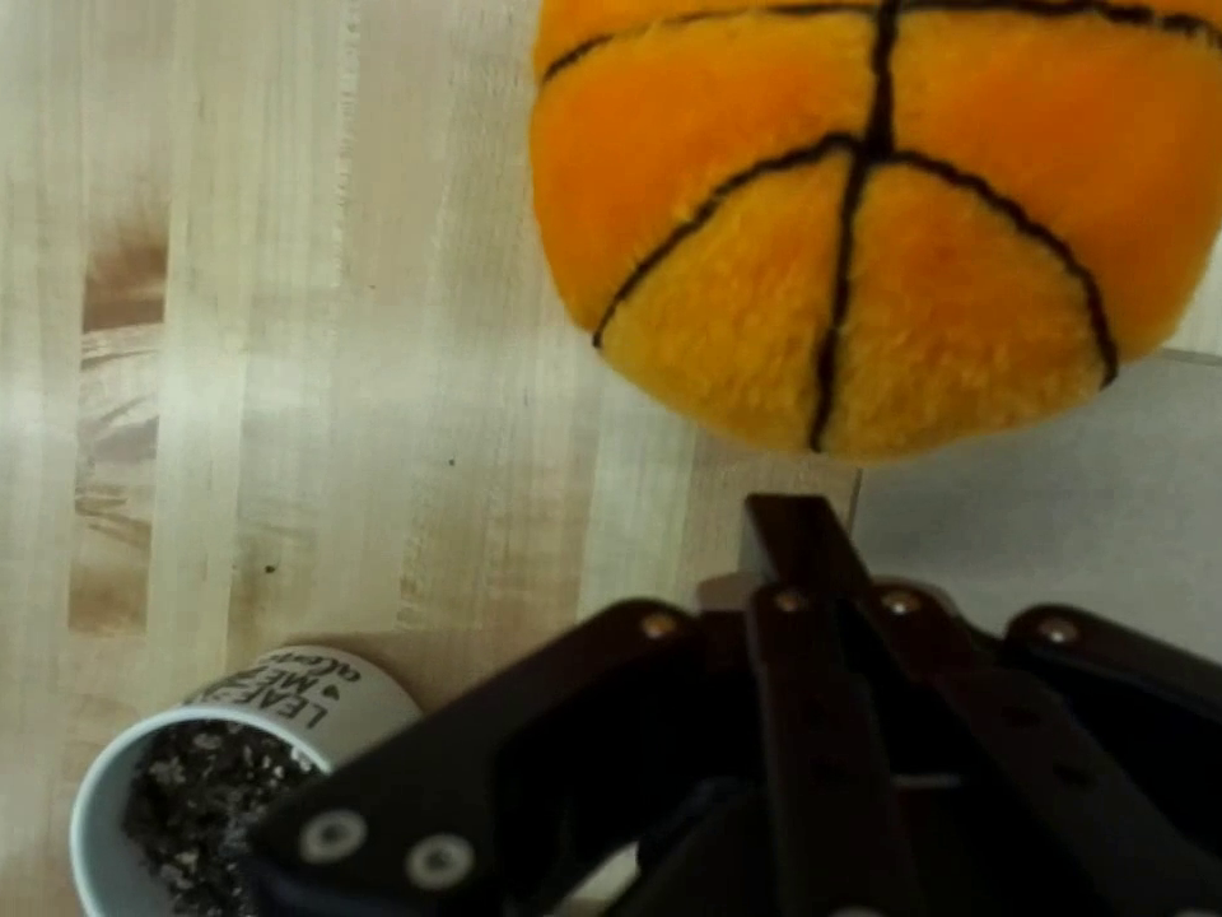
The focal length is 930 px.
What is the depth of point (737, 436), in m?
0.181
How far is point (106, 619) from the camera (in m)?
0.287
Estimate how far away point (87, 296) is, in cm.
27.6
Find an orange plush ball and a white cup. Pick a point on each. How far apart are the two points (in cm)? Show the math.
Orange plush ball: at (955, 254), depth ≈ 14.2 cm
White cup: at (358, 693), depth ≈ 25.2 cm
Gap in the image plane ≈ 15.5 cm
Depth gap = 25.2 - 14.2 = 11.0 cm
Straight-line distance = √(gap in the image plane² + depth gap²) = √(15.5² + 11.0²) = 19.0 cm
